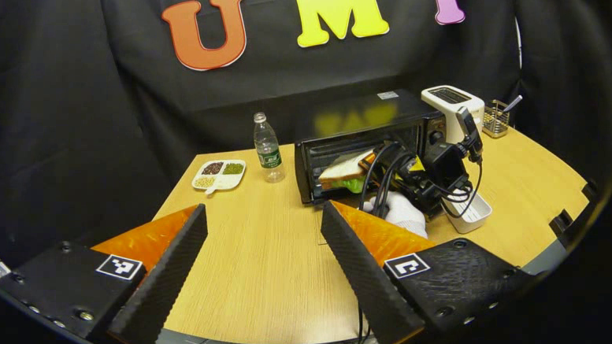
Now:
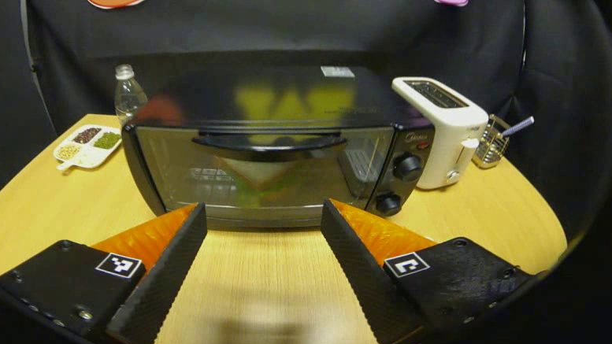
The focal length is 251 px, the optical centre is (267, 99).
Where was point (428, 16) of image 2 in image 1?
[438, 36]
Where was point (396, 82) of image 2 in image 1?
[423, 92]
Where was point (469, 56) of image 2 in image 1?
[476, 58]
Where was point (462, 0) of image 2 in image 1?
[460, 17]
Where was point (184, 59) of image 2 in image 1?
[276, 101]
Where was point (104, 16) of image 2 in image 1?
[202, 77]
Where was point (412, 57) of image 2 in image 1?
[434, 69]
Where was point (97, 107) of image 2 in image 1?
[203, 149]
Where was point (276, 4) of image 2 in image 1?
[330, 51]
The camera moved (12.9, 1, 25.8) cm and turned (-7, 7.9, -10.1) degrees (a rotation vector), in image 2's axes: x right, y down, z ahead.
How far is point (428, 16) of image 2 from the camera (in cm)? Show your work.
Same point in image 1: (438, 36)
Lens distortion: too large to triangulate
Estimated depth ≈ 57.0 cm
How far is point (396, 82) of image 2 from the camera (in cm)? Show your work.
Same point in image 1: (423, 92)
Lens distortion: too large to triangulate
Estimated depth ≈ 42.3 cm
